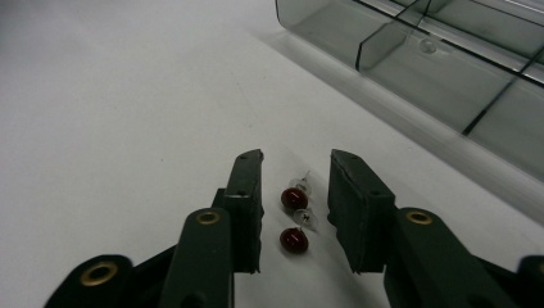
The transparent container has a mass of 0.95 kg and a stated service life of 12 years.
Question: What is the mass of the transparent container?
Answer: The mass of the transparent container is 0.95 kg.

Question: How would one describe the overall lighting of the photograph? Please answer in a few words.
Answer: Rather dim and muted

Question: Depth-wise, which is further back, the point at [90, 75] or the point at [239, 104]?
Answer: point at [90, 75]

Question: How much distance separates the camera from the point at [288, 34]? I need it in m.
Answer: 0.179

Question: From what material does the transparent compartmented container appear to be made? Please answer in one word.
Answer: Plastic

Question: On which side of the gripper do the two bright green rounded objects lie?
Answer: The two rounded objects are dark red rather than green, and they lie between the gripper's fingers.

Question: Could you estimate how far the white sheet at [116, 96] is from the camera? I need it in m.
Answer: 0.165

